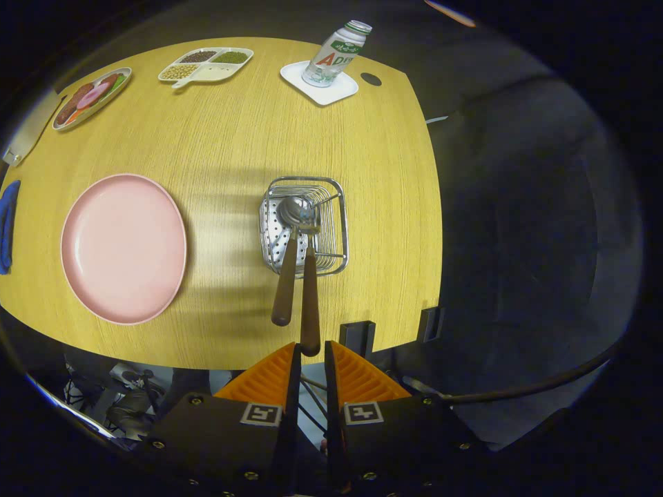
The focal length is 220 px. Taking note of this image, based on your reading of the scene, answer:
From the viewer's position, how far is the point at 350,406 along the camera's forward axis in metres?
0.064

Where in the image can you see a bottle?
(341, 50)

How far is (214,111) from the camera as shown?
246 mm

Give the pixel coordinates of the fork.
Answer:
[310, 297]

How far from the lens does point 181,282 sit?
0.783 ft

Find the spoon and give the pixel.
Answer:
(284,283)

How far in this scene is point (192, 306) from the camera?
0.795 ft

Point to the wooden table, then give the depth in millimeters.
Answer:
(228, 138), 261 millimeters

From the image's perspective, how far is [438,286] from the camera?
1.379 ft

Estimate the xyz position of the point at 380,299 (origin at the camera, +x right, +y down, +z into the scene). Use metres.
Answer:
(0.083, 0.099, 0.361)

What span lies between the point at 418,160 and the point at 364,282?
0.305 metres

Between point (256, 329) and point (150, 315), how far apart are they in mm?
151

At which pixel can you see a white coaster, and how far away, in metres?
(321, 94), 0.313 metres

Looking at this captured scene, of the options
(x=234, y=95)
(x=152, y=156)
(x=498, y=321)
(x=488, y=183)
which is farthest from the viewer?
(x=498, y=321)

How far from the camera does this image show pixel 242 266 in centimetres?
27.4

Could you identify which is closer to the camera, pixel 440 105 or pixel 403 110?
pixel 403 110

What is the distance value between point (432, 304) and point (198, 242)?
0.438 m

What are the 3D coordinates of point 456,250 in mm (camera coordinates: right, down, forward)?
(398, 7, 630)

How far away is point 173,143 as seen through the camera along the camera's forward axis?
0.735 ft

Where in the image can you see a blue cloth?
[3,228]

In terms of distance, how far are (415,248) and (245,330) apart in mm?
325

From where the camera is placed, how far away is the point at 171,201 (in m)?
0.200

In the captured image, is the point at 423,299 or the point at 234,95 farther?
the point at 423,299
